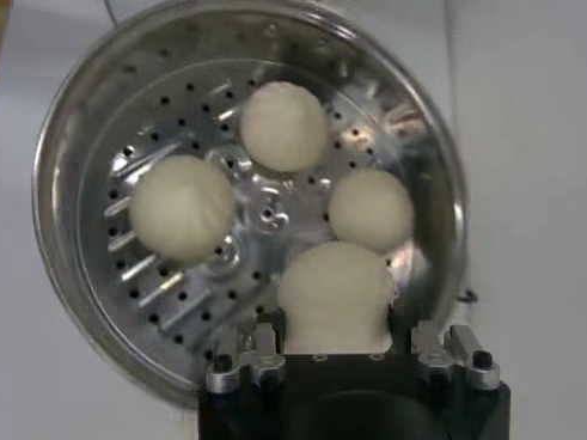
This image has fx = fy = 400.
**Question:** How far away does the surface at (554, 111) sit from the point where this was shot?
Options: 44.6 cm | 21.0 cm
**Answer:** 44.6 cm

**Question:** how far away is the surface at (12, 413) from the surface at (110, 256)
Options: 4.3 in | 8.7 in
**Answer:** 8.7 in

